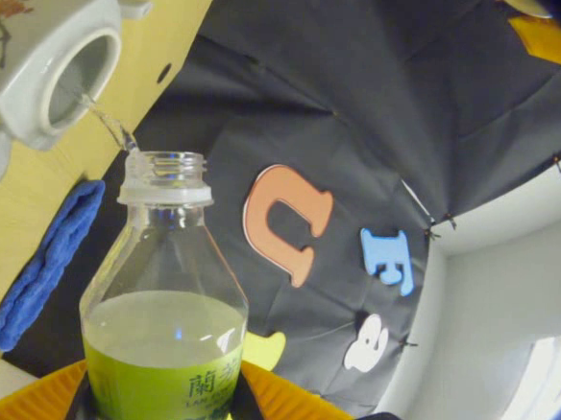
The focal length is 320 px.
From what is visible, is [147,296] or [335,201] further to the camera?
[335,201]

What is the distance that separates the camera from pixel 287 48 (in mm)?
854

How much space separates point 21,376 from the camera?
355 millimetres

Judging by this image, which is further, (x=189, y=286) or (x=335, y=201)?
(x=335, y=201)

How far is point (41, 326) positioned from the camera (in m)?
0.465

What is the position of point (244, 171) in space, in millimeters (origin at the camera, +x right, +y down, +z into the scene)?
(-99, -124, 864)

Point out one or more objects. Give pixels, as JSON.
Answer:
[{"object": "clear water bottle", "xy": [163, 334]}, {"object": "lidless white teapot", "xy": [3, 56]}]

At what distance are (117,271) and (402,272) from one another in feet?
4.658

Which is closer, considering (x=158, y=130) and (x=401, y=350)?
(x=158, y=130)

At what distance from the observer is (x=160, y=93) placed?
72.8cm

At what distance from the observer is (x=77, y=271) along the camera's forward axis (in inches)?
21.37

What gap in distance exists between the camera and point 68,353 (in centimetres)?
48.3

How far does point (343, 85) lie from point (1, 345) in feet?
3.836

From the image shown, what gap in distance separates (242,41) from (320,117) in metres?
0.423

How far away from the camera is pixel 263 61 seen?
3.063 feet

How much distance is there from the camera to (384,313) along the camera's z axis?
1198 mm

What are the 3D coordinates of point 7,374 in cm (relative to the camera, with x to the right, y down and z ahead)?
(-48.1, 36.8, 32.6)

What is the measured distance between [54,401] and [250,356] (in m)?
0.779
